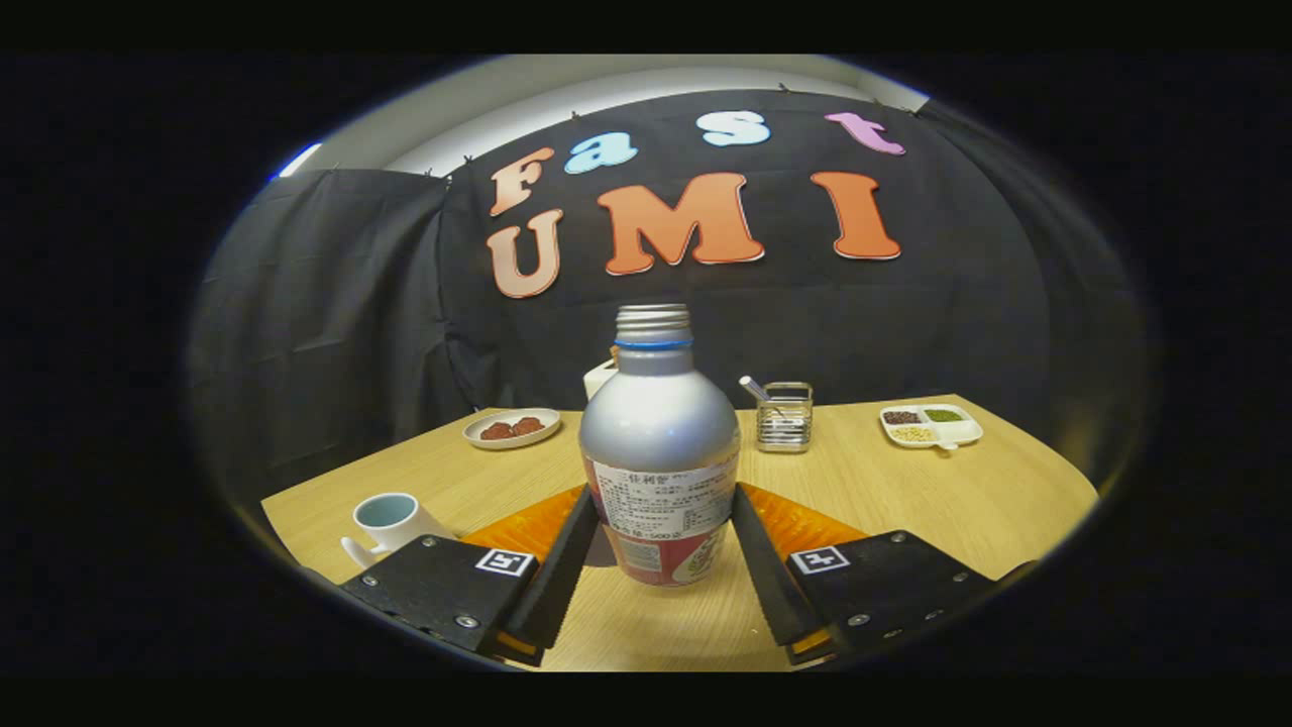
> For my lab report, what is the width of the upright silver metal bottle @ x=659, y=443?
0.058 meters.
> Of the two, the white divided dish @ x=931, y=425 and the upright silver metal bottle @ x=659, y=443, which one is farther back?
The white divided dish.
